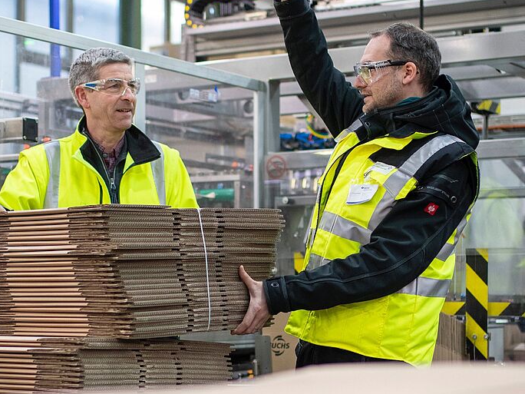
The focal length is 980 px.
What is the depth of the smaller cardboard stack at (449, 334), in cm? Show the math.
Edge pixels: (448, 314), (448, 363)
True size ≈ 26.4 cm
Apparent size = 363 - 314 = 49 px
Distance from the camera = focal length × true size / apparent size = 980 × 26.4 / 49 = 528.0 cm
